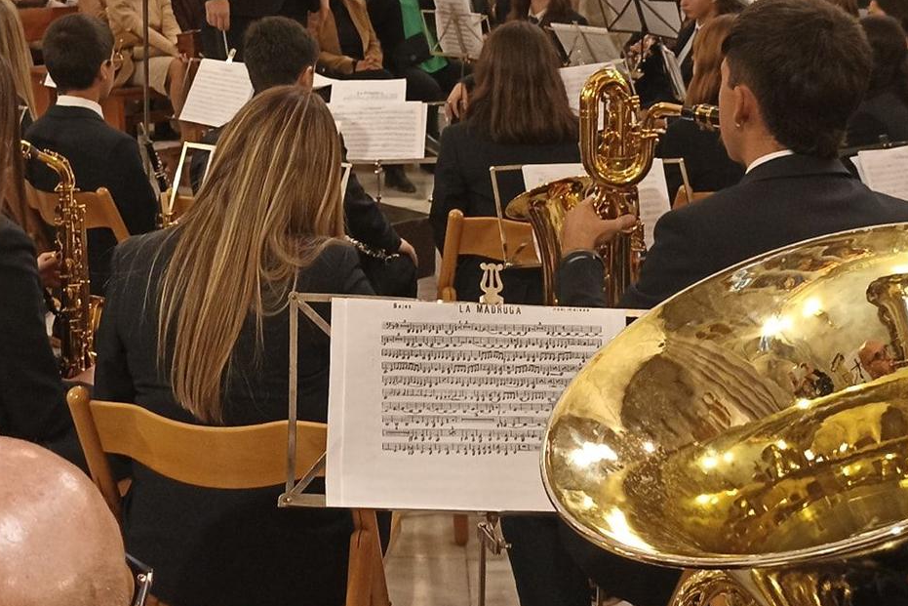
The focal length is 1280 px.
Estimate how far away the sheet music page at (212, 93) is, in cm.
451.2
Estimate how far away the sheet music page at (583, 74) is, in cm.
460.5
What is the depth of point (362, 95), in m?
4.188
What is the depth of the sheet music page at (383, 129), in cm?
413.3
